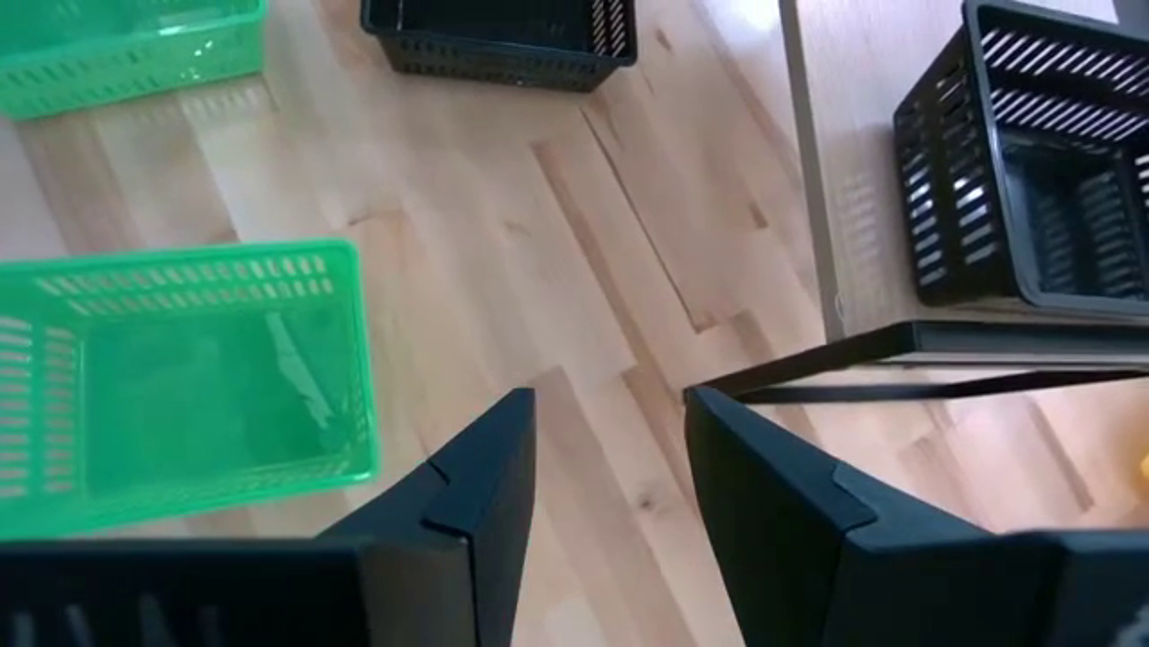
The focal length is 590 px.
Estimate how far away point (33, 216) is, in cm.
30.1
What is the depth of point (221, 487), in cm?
28.3
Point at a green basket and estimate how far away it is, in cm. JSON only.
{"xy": [189, 394], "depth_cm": 29.8}
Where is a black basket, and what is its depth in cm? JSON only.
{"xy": [1024, 114], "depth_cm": 25.0}
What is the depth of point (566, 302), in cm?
35.5
